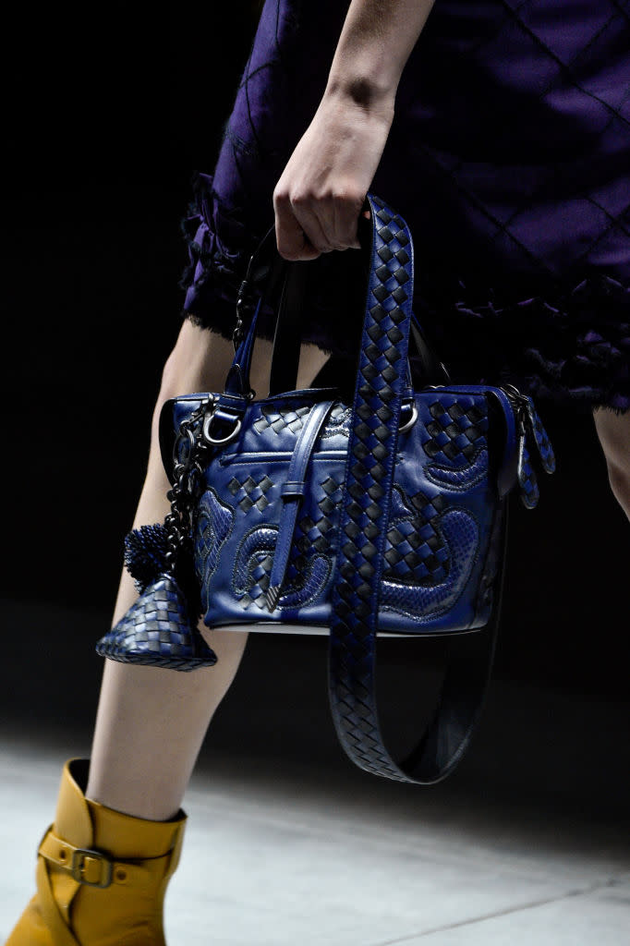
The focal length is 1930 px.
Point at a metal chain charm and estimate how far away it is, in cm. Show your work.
Location: (185, 482)
Edges: (171, 574), (205, 399)
Size in pixels = √((205 − 171)² + (574 − 399)²) = 178 px
True size ≈ 13.7 cm
Depth = focal length × true size ÷ size in pixels = 1930 × 13.7 ÷ 178 = 148.5 cm
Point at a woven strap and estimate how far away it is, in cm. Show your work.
Location: (371, 540)
Edges: (371, 195), (400, 777)
Size in pixels = √((400 − 371)² + (777 − 195)²) = 583 px
True size ≈ 42.0 cm
Depth = focal length × true size ÷ size in pixels = 1930 × 42.0 ÷ 583 = 139.0 cm
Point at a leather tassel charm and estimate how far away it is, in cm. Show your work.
Location: (164, 581)
Edges: (151, 664), (202, 405)
Size in pixels = √((202 − 151)² + (664 − 405)²) = 264 px
True size ≈ 20.2 cm
Depth = focal length × true size ÷ size in pixels = 1930 × 20.2 ÷ 264 = 147.7 cm
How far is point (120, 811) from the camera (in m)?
1.64
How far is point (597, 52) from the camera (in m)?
1.58
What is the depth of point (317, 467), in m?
1.42
